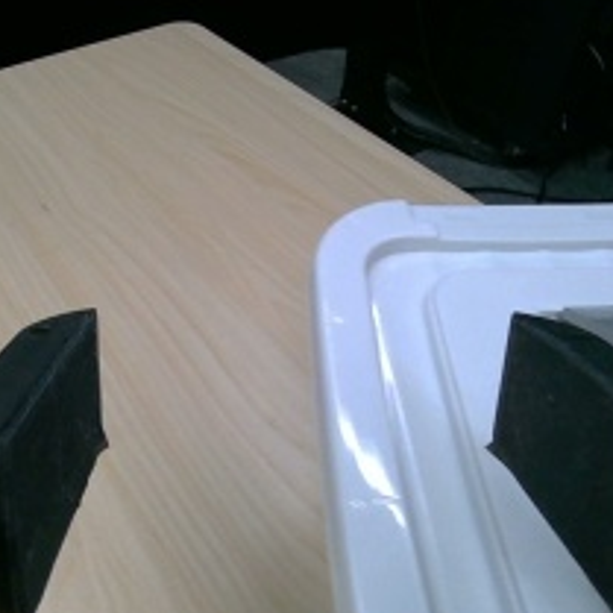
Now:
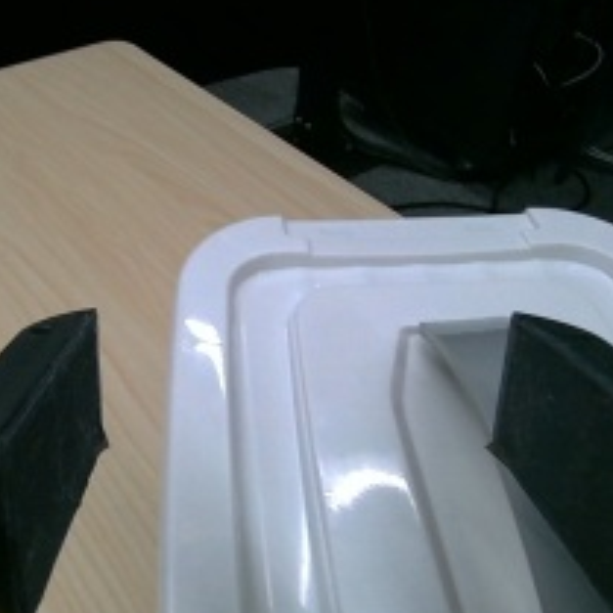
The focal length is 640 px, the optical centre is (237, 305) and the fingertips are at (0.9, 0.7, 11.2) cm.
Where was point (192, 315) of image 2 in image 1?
[332, 295]
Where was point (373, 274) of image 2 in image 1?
[500, 259]
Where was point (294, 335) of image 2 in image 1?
[434, 317]
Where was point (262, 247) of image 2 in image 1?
[392, 231]
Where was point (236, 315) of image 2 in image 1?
[373, 296]
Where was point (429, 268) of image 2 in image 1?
[555, 254]
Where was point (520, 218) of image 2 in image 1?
out of view
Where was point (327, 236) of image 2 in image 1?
[452, 221]
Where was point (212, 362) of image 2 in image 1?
[358, 340]
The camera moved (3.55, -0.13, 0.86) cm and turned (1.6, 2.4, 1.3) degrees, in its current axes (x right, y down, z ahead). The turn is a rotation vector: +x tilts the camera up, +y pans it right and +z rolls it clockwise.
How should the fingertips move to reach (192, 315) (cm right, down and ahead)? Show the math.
Match in image 1: (332, 295)
Lens distortion: small
Corrected for the turn = (332, 295) rotated by (-1.6, -2.4, -1.3) degrees = (305, 311)
Shift in x = 305 − 192 = 113 px
Pixels from centre = 305 − 237 = 68 px
Depth = (focal length × move right − pixels from centre × move ahead) / shift = (640 × 3.55 − 68 × 0.86) / 113 = (2272 − 58.48) / 113 = 2213.52 / 113 = 19.6 cm
Right of the camera = (x − centre x) × depth / focal length = (192 − 237) × 19.6 / 640 = -1.4 cm
Down from the camera = (y − centre y) × depth / focal length = (315 − 305) × 19.6 / 640 = 0.3 cm
Offset = (right, down, depth) − fingertips = (-1.4, 0.3, 19.6) − (0.9, 0.7, 11.2) = (-2.3, -0.4, 8.4) cm
Is that point where the fingertips would close? no
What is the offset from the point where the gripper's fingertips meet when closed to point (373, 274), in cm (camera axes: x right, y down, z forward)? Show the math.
Match in image 1: (500, 259)
Lens distortion: small
Corrected for the turn = (500, 259) rotated by (-1.6, -2.4, -1.3) degrees = (468, 272)
Shift in x = 468 − 373 = 95 px
Pixels from centre = 468 − 237 = 231 px
Depth = (focal length × move right − pixels from centre × move ahead) / shift = (640 × 3.55 − 231 × 0.86) / 95 = (2272 − 198.66) / 95 = 2073.34 / 95 = 21.8 cm
Right of the camera = (x − centre x) × depth / focal length = (373 − 237) × 21.8 / 640 = 4.6 cm
Down from the camera = (y − centre y) × depth / focal length = (274 − 305) × 21.8 / 640 = -1.1 cm
Offset = (right, down, depth) − fingertips = (4.6, -1.1, 21.8) − (0.9, 0.7, 11.2) = (3.7, -1.8, 10.6) cm
Is that point where the fingertips would close? no
